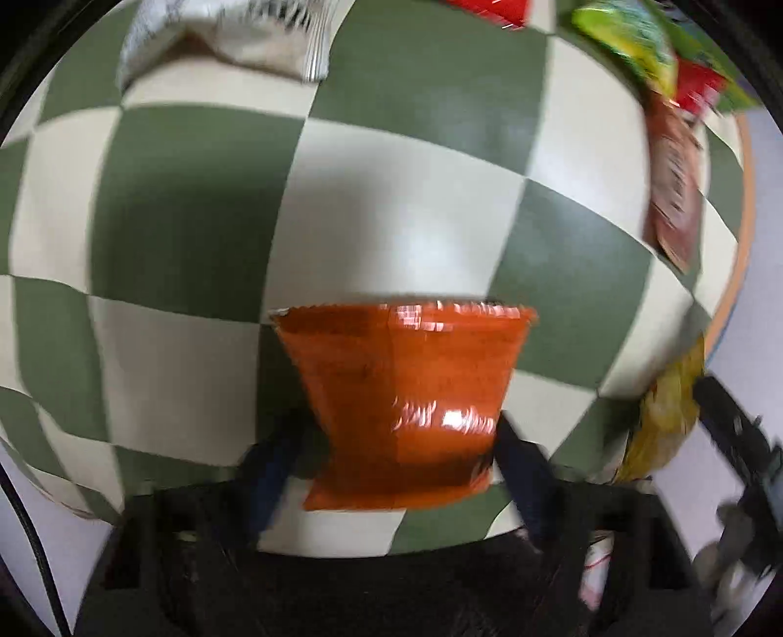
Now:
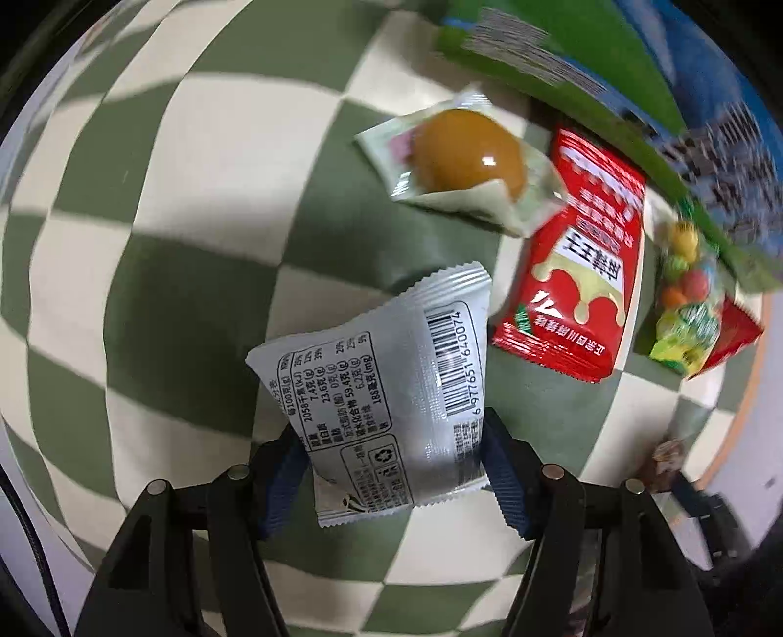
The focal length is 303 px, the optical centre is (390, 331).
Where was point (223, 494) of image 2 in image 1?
on the gripper
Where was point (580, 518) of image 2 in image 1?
on the gripper
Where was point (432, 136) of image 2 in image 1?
out of view
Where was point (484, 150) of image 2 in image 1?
out of view
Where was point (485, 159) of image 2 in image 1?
out of view
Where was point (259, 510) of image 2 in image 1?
on the gripper
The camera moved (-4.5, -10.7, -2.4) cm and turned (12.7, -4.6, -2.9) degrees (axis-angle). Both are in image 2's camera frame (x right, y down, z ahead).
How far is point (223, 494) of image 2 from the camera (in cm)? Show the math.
Match in image 1: it moves with the camera, so can't triangulate
Estimated depth: about 6.2 cm
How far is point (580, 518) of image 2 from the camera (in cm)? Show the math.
Match in image 1: it moves with the camera, so can't triangulate
Estimated depth: about 5.2 cm
